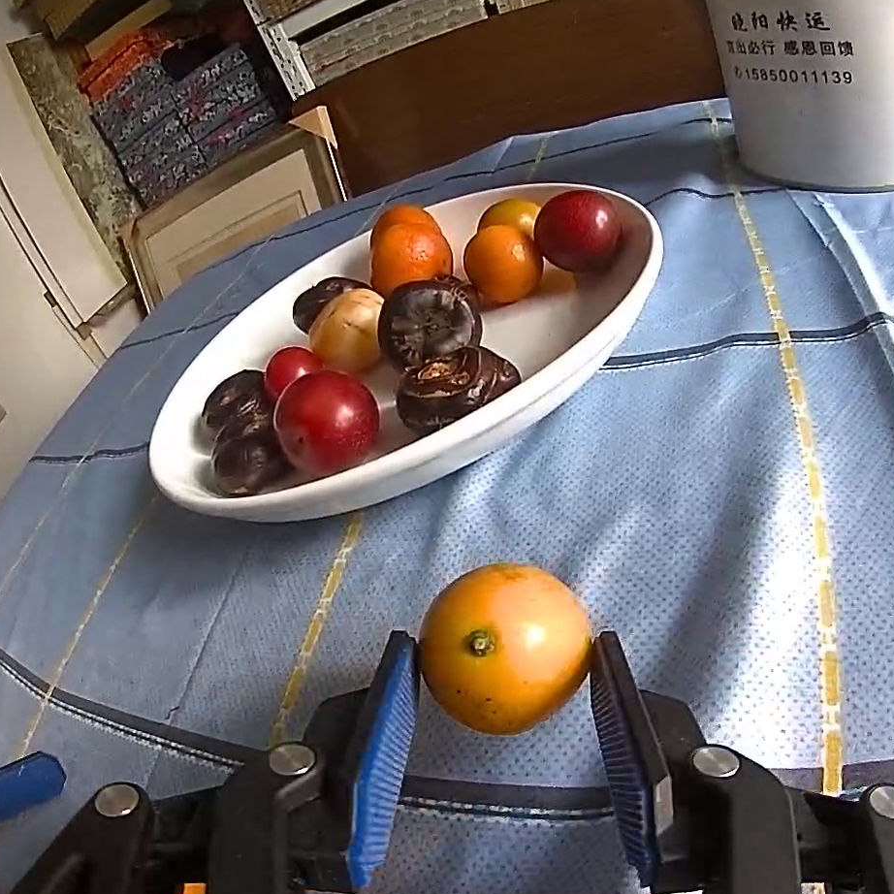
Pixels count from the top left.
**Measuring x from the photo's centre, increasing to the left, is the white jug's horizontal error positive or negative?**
Negative.

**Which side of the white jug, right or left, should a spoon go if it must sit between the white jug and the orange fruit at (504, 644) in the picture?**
Left.

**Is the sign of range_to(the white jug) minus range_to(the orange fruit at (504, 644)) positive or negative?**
Positive.

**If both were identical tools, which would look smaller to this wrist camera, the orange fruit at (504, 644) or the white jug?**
The white jug.

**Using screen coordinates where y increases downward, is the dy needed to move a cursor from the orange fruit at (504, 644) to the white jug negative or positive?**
Negative.

